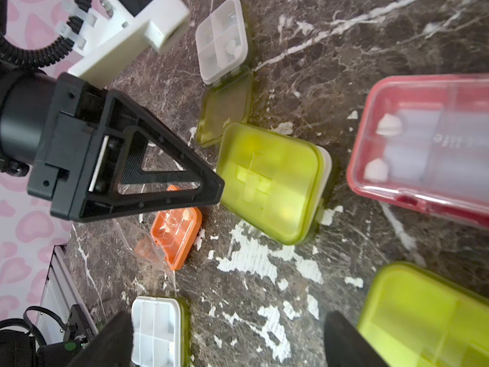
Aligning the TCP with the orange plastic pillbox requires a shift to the left.
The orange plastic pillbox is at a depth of 29.6 centimeters.
